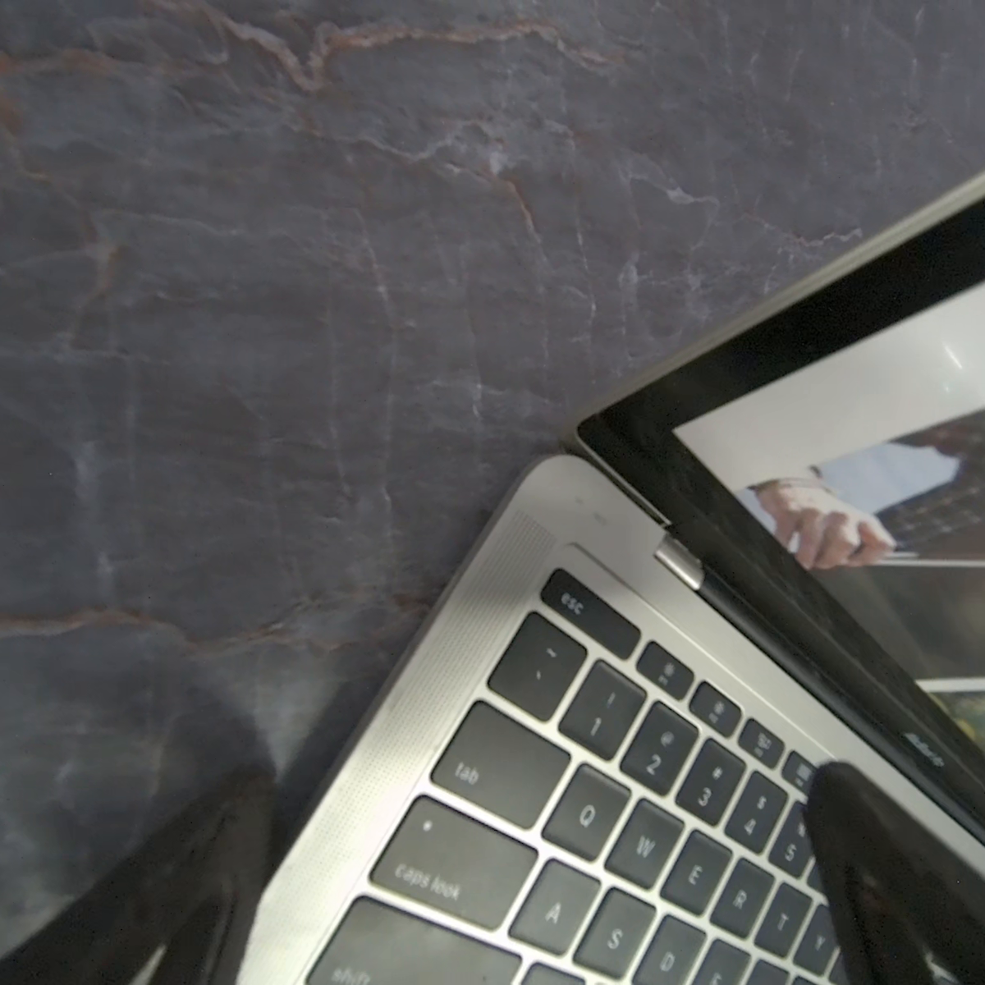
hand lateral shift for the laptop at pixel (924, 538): right 7 cm
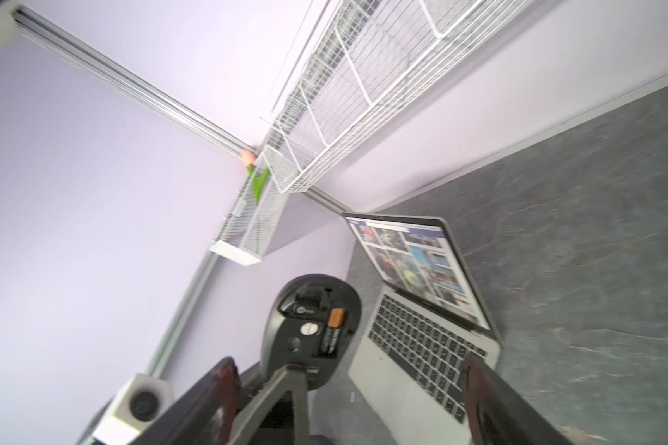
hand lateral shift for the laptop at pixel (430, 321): right 15 cm
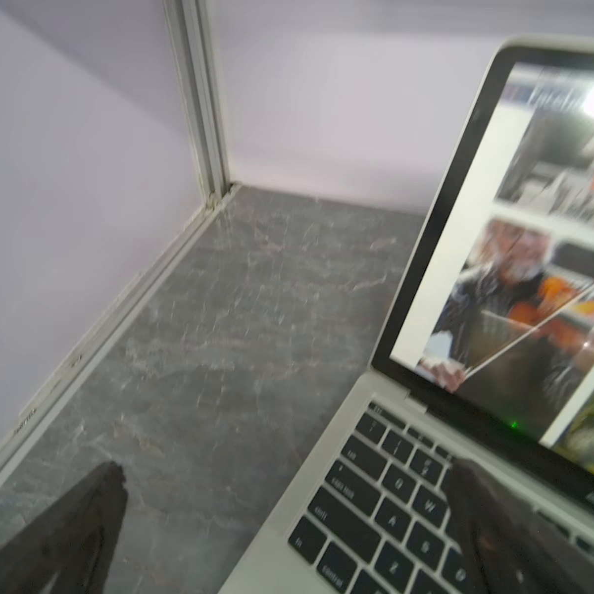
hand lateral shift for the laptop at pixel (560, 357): right 16 cm
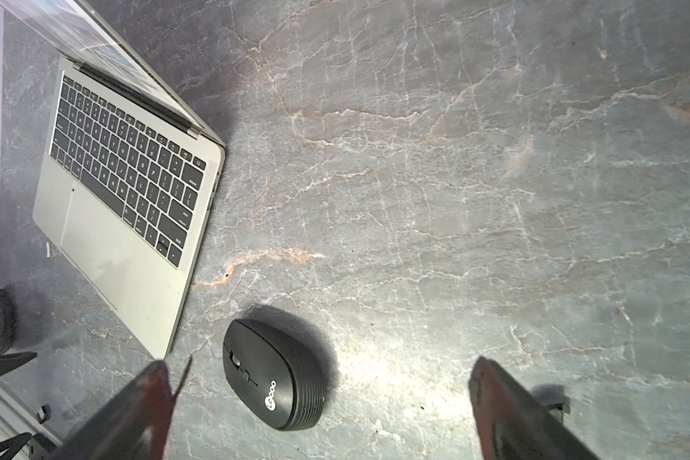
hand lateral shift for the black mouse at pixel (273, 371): left 3 cm
